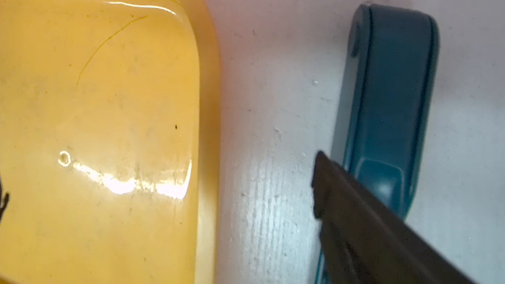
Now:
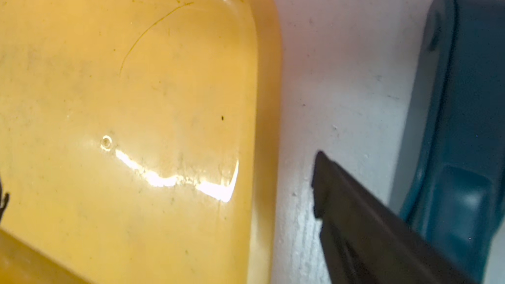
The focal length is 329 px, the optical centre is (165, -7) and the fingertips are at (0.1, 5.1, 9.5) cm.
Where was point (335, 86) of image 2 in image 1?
[275, 91]
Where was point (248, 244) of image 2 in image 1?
[197, 246]
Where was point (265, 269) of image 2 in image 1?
[217, 267]
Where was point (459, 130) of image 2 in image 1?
[375, 128]
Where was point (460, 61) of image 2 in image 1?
[374, 68]
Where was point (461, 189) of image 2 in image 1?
[378, 179]
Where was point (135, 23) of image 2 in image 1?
[90, 38]
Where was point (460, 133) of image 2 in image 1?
[375, 131]
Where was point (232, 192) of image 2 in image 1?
[185, 197]
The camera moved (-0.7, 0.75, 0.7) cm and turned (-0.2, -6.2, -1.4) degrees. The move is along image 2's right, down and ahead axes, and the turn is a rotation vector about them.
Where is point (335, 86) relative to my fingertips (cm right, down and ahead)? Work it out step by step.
Same point in image 1: (275, 91)
Lens distortion: small
With the camera's turn undone = (275, 91) rotated by (0.2, 6.2, 1.4) degrees = (314, 97)
Shift in x = 314 - 335 = -21 px
Pixels from centre = 314 - 165 = 149 px
Depth = (focal length × move right - pixels from centre × move ahead) / shift = (329 × (-0.7) - 149 × 0.7) / (-21) = (-230.3 - 104.3) / (-21) = -334.6 / (-21) = 15.9 cm
Right of the camera ≈ 8.2 cm
Down from the camera ≈ 4.2 cm
Offset = (right, down, depth) - fingertips = (8.2, 4.2, 15.9) - (0.1, 5.1, 9.5) = (8.1, -0.9, 6.4) cm
Between the fingers? no
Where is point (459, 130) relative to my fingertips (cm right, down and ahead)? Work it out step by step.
Same point in image 1: (375, 128)
Lens distortion: small
With the camera's turn undone = (375, 128) rotated by (0.2, 6.2, 1.4) degrees = (425, 143)
Shift in x = 425 - 459 = -34 px
Pixels from centre = 425 - 165 = 260 px
Depth = (focal length × move right - pixels from centre × move ahead) / shift = (329 × (-0.7) - 260 × 0.7) / (-34) = (-230.3 - 182) / (-34) = -412.3 / (-34) = 12.1 cm
Right of the camera ≈ 10.9 cm
Down from the camera ≈ 4.7 cm
Offset = (right, down, depth) - fingertips = (10.9, 4.7, 12.1) - (0.1, 5.1, 9.5) = (10.8, -0.4, 2.6) cm
Between the fingers? no
